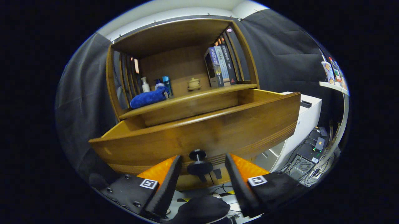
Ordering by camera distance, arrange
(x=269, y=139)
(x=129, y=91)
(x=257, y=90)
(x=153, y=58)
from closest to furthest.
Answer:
(x=269, y=139), (x=257, y=90), (x=129, y=91), (x=153, y=58)

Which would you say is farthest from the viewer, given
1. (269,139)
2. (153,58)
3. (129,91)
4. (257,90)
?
(153,58)

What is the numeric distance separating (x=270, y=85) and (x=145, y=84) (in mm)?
1197

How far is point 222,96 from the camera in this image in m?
0.476

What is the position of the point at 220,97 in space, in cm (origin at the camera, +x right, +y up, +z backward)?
(8.8, 10.0, -47.7)

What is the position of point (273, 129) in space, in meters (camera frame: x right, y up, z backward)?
(0.142, -0.031, -0.167)

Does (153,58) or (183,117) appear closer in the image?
(183,117)

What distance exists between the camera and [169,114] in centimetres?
46.6

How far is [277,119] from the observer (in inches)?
6.29

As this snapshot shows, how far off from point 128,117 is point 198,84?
0.408m

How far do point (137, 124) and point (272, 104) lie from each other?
0.480 meters

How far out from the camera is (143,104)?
398 millimetres

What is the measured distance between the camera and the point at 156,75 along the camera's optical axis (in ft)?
1.910

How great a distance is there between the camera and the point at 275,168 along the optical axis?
41.6 cm

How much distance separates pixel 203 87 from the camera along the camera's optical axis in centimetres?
64.7

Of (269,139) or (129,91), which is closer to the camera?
(269,139)

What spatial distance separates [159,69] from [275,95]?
2.189 feet

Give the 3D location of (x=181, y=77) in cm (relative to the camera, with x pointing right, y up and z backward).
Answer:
(-14.0, 28.7, -61.1)

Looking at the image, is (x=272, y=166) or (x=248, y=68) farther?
(x=272, y=166)

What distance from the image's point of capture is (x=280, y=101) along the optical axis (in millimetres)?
147

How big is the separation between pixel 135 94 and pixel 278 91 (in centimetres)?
134.0

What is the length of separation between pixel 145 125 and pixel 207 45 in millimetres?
728

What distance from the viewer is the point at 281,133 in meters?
0.177
